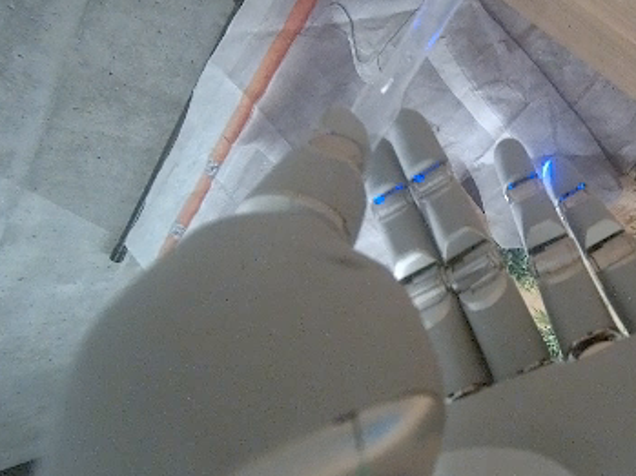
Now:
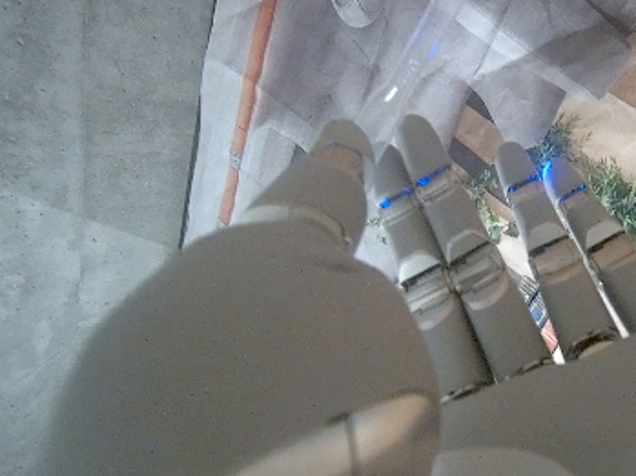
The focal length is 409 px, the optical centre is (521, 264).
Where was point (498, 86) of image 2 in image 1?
[495, 179]
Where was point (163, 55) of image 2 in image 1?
[163, 49]
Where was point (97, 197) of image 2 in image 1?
[46, 170]
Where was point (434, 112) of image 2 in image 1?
hidden
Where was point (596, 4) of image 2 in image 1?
[598, 138]
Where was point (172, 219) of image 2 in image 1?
[123, 206]
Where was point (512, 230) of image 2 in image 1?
hidden
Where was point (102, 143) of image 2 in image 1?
[70, 118]
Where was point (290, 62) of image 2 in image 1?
[295, 95]
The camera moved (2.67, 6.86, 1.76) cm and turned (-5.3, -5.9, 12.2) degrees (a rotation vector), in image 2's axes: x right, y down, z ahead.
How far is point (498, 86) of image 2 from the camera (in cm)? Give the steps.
In image 1: (495, 179)
Lens distortion: small, but non-square pixels can throw off triangulation
Estimated depth ~ 61.0 cm
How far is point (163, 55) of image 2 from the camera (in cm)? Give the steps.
In image 1: (163, 49)
Lens distortion: small, but non-square pixels can throw off triangulation
Estimated depth ~ 78.0 cm
